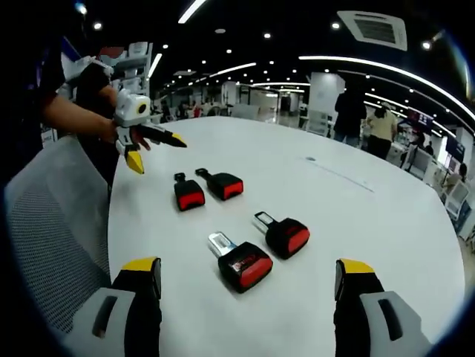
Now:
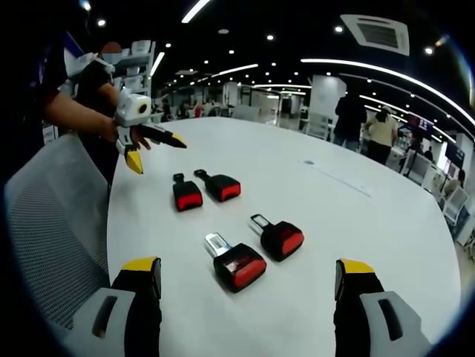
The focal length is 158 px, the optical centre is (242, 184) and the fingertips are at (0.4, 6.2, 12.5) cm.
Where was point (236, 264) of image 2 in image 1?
[242, 263]
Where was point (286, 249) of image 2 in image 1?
[292, 247]
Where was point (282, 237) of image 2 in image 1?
[288, 234]
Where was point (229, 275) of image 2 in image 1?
[235, 275]
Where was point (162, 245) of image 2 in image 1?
[164, 246]
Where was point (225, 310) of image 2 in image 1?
[231, 311]
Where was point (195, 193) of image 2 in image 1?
[197, 192]
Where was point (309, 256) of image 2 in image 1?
[314, 253]
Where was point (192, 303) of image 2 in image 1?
[196, 304]
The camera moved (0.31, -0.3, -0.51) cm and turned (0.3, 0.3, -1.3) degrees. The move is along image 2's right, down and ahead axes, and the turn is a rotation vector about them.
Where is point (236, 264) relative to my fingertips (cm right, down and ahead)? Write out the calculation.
Same point in image 1: (242, 263)
Lens distortion: small
With the camera's turn undone = (242, 263) rotated by (-0.3, -0.3, 1.3) degrees = (239, 264)
Parallax in x = 239 - 236 = 3 px, too small to triangulate
Estimated depth ~ 15.5 cm
Right of the camera ~ -0.6 cm
Down from the camera ~ 8.6 cm
Offset = (right, down, depth) - fingertips = (-0.6, 8.6, 15.5) - (0.4, 6.2, 12.5) = (-1.0, 2.4, 3.0) cm
Between the fingers? no
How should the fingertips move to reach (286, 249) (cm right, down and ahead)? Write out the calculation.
Same point in image 1: (292, 247)
Lens distortion: small
With the camera's turn undone = (292, 247) rotated by (-0.3, -0.3, 1.3) degrees = (290, 249)
Parallax in x = 290 - 286 = 4 px, too small to triangulate
Estimated depth ~ 18.8 cm
Right of the camera ~ 5.7 cm
Down from the camera ~ 8.4 cm
Offset = (right, down, depth) - fingertips = (5.7, 8.4, 18.8) - (0.4, 6.2, 12.5) = (5.3, 2.2, 6.3) cm
Between the fingers? no
